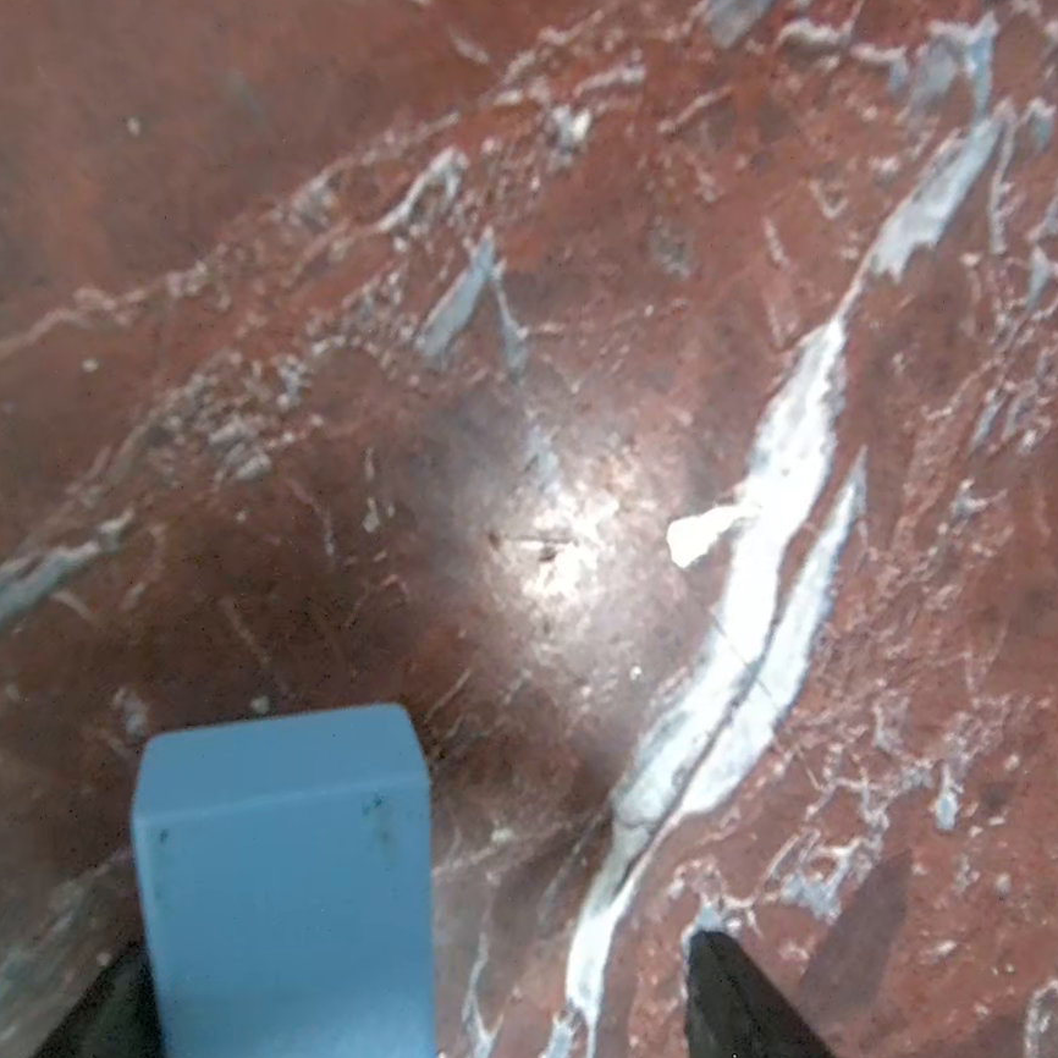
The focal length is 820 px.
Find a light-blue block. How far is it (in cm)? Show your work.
Position in the image: (277, 808)
Edges: (154, 978), (431, 971)
Span in pixels = sqrt((431 - 154)^2 + (978 - 971)^2) = 277 px
Actual span: about 2.9 cm
Depth = focal length * actual span / span in pixels = 820 * 2.9 / 277 = 8.6 cm
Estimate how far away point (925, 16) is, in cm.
9.0
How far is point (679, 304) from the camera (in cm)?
9.2
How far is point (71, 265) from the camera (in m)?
0.078
